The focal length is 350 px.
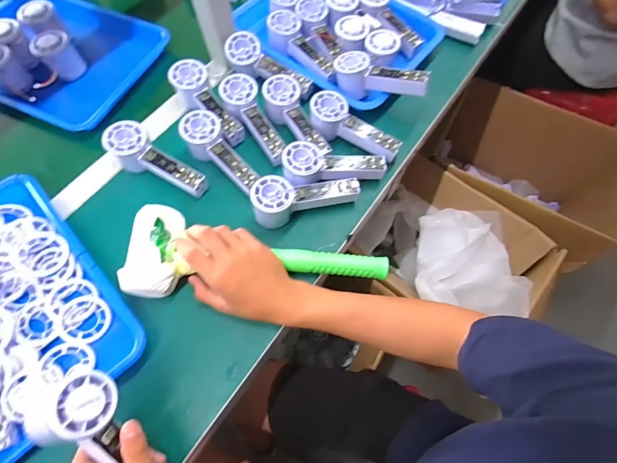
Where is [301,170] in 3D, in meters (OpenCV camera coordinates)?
(-0.008, -0.084, 0.490)

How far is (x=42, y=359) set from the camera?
0.436 metres

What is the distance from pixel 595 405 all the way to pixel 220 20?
0.641 meters

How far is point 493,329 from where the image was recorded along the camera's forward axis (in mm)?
356

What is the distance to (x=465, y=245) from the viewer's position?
0.857 metres

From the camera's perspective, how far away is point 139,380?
447mm

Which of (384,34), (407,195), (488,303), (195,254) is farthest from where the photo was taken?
(407,195)

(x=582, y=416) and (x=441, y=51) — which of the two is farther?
(x=441, y=51)

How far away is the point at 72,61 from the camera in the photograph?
63.4cm

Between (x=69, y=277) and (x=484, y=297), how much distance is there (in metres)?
0.804

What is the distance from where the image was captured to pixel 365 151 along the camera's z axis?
0.556m

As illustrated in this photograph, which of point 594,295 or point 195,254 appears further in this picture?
point 594,295

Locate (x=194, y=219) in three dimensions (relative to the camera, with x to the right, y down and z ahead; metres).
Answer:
(-0.183, -0.019, 0.585)

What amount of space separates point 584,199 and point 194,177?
1.252m

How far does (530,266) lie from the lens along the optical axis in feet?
2.908

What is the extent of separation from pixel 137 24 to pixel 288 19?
29.0 cm

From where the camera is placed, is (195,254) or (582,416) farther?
(195,254)

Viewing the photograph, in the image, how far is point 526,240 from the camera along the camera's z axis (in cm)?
87.7

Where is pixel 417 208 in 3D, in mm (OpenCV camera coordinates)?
(315, -66, 1003)

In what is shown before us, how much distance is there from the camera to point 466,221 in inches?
34.62

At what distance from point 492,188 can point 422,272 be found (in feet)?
1.125

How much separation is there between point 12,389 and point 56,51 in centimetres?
52.4

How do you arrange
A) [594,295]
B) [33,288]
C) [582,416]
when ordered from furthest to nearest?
[594,295]
[33,288]
[582,416]
